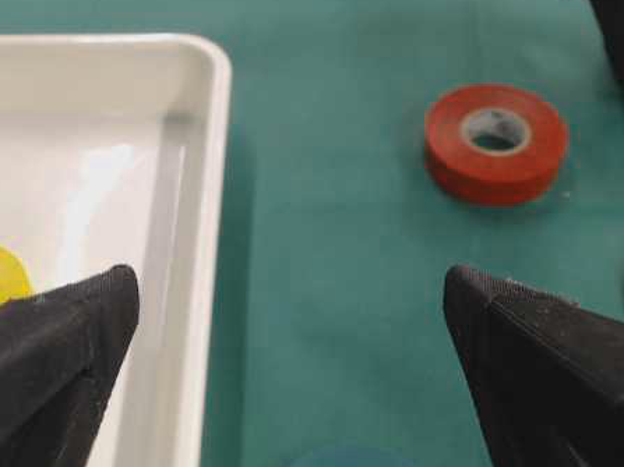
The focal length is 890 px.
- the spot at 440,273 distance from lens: 17.6 inches.
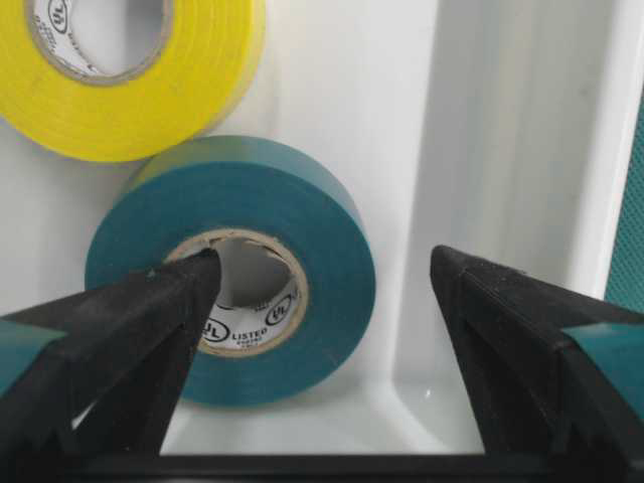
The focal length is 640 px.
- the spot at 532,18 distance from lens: 6.3 inches.
